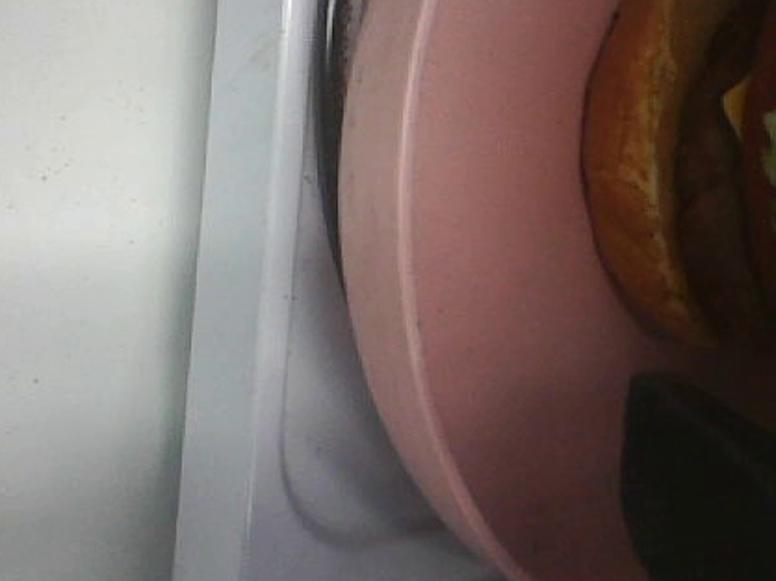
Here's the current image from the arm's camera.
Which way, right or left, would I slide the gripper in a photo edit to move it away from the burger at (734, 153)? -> Left.
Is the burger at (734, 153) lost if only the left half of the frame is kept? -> Yes.
